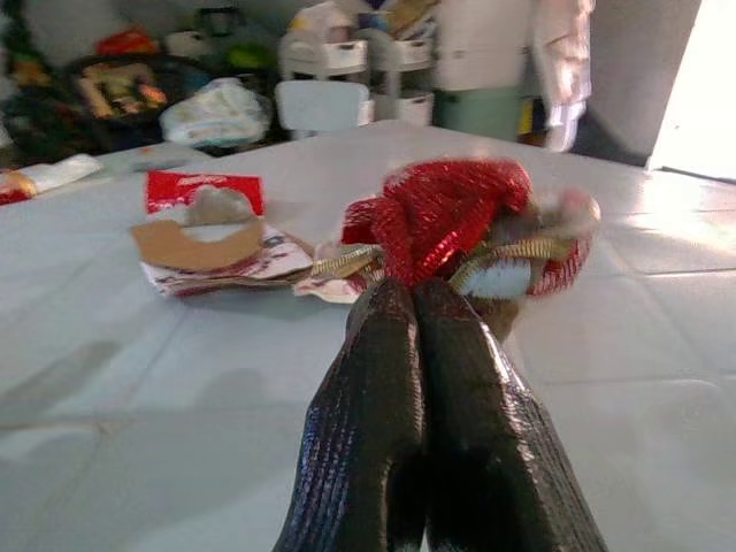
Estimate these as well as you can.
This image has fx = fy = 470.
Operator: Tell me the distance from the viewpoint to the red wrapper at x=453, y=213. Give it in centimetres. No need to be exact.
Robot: It's 11 centimetres away.
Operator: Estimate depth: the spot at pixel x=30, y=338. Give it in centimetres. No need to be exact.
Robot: Roughly 30 centimetres from the viewpoint.
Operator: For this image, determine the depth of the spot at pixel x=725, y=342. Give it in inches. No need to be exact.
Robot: 11 inches, roughly.
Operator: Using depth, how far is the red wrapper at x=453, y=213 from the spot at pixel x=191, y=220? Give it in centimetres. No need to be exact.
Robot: Around 38 centimetres.
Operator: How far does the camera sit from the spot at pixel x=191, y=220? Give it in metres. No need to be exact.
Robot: The spot at pixel x=191, y=220 sits about 0.44 metres away.
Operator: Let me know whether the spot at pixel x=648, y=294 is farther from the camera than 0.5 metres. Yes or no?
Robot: no
